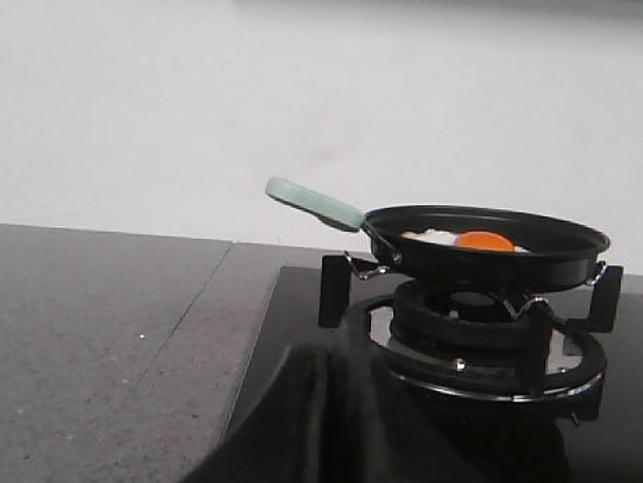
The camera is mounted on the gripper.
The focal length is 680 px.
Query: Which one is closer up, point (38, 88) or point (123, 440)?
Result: Point (123, 440).
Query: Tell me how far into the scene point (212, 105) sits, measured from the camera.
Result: 72.6 cm.
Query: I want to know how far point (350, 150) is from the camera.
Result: 73.4 cm.
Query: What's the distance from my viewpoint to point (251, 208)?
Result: 75.4 cm.
